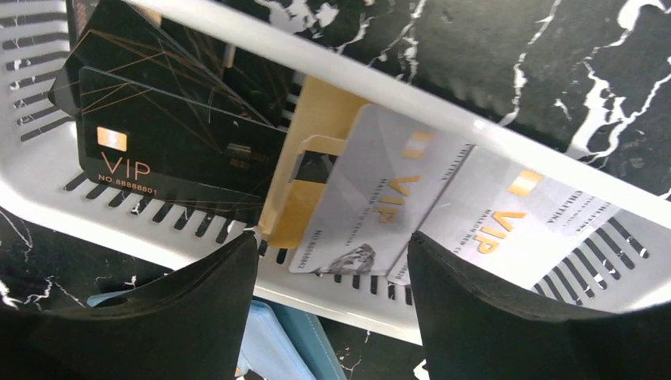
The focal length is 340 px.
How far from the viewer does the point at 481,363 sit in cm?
7.4

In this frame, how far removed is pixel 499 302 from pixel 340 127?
0.078 m

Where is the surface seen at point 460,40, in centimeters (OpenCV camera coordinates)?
(4.6, -5.6, 12.6)

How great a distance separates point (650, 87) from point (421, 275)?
114 mm

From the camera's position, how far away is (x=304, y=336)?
19.4 cm

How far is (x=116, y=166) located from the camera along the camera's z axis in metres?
0.149

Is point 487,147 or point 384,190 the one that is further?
point 384,190

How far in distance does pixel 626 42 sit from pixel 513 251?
0.090 meters

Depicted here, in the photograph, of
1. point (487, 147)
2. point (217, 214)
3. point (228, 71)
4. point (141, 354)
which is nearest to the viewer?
point (141, 354)

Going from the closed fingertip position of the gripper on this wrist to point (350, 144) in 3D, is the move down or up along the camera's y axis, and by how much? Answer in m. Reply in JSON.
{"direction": "up", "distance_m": 0.037}

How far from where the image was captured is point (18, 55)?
0.385ft

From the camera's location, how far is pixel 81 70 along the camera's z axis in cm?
12.8

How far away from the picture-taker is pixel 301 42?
0.300 ft

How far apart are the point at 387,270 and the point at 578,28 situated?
12.3 cm

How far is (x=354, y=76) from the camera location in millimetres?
95

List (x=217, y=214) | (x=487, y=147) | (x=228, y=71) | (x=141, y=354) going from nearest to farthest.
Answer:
1. (x=141, y=354)
2. (x=487, y=147)
3. (x=228, y=71)
4. (x=217, y=214)

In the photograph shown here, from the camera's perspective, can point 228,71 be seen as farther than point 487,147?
Yes

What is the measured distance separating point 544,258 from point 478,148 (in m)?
0.070

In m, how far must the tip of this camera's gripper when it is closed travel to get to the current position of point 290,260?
0.023

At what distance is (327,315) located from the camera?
0.514 ft

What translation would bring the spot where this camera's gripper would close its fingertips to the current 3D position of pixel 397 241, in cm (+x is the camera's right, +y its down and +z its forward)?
(3.0, 0.3, 0.7)

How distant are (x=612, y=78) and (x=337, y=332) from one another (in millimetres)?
204

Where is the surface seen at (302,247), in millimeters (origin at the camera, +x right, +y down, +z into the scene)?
(-15, 24, 150)

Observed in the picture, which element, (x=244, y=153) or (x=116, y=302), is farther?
(x=244, y=153)

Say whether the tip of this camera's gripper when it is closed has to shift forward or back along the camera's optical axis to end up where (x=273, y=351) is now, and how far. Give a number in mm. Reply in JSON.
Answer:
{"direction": "forward", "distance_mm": 52}

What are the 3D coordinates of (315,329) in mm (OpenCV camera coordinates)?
(-12, 78, 195)

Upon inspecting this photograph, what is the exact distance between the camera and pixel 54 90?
132 mm
